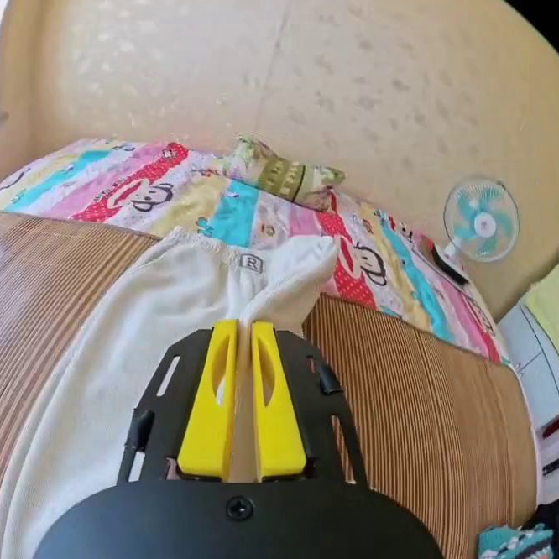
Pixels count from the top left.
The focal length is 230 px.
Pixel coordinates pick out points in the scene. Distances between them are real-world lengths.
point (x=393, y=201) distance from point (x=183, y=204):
126.4 centimetres
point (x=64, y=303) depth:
35.3 centimetres
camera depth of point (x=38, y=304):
32.5 centimetres
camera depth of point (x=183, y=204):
76.8 centimetres
